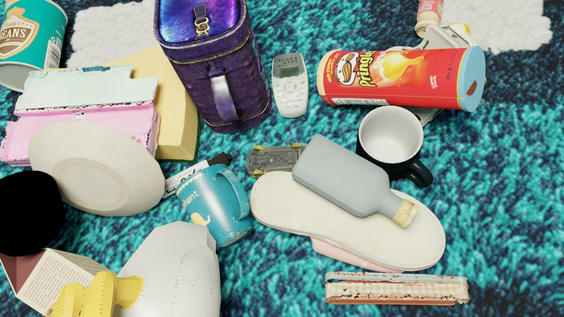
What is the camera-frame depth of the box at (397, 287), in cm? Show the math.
Edges: (325, 287), (468, 289)
True size parallel to the image plane: about 18.7 cm
Size in the image = sqrt((468 - 325)^2 + (289 - 287)^2) = 143 px
Focal length: about 400 px
Depth = focal length * true size / size in the image = 400 * 18.7 / 143 = 52.3 cm
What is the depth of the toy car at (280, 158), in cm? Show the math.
Edges: (247, 154), (303, 150)
True size parallel to the image plane: about 8.7 cm
Size in the image = sqrt((303 - 247)^2 + (154 - 150)^2) = 56 px
Depth = focal length * true size / size in the image = 400 * 8.7 / 56 = 62.1 cm
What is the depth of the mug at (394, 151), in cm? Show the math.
Edges: (391, 105), (391, 180)
True size parallel to the image plane: about 10.6 cm
Size in the image = 180 - 105 = 75 px
Depth = focal length * true size / size in the image = 400 * 10.6 / 75 = 56.5 cm
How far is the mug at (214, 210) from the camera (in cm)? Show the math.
Edges: (197, 171), (239, 239)
True size parallel to the image plane: about 11.3 cm
Size in the image = sqrt((239 - 197)^2 + (239 - 171)^2) = 80 px
Depth = focal length * true size / size in the image = 400 * 11.3 / 80 = 56.5 cm
